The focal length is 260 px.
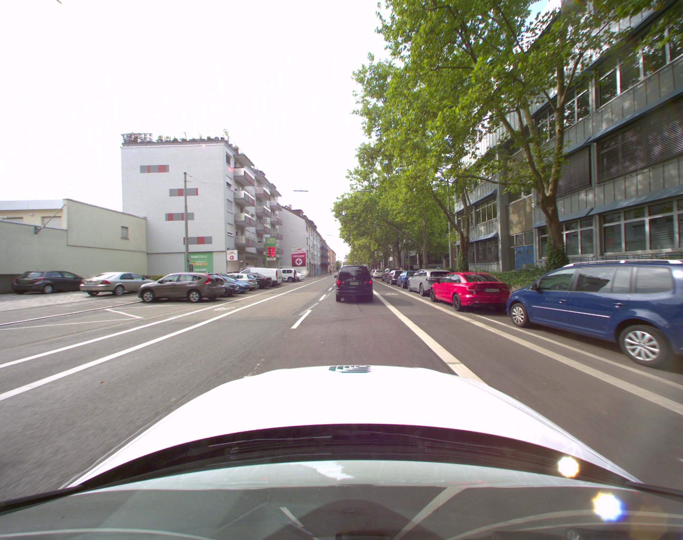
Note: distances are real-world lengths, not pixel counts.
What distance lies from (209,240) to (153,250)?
21.7ft

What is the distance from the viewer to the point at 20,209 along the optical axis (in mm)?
22043

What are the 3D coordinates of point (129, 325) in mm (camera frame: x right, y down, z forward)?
(-6744, 1759, 7956)

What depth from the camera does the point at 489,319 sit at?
7.49 m

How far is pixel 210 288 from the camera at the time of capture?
45.5ft

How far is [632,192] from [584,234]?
263 inches

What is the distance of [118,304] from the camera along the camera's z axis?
1300cm

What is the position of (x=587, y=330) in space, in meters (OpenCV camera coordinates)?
(4.62, 1.17, 4.89)

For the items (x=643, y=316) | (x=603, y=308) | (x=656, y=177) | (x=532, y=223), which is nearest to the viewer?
(x=643, y=316)

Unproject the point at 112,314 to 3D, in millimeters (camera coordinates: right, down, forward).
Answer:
(-9425, 1814, 10317)

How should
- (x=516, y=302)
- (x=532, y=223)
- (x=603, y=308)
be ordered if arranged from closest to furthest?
(x=603, y=308), (x=516, y=302), (x=532, y=223)

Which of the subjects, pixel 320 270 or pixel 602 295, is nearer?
pixel 602 295

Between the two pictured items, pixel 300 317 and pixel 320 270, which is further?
pixel 320 270

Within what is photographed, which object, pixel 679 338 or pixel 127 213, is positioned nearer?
pixel 679 338

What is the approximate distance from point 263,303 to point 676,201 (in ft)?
60.4

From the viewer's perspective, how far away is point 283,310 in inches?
382

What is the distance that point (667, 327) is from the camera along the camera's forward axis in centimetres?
371

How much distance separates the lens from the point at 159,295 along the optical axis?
45.4ft

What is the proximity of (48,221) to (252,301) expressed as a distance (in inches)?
942

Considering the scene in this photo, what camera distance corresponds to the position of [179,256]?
29.8 m

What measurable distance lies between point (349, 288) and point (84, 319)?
9782mm

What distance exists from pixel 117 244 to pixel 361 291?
93.5 feet

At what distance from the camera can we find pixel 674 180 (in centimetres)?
1025
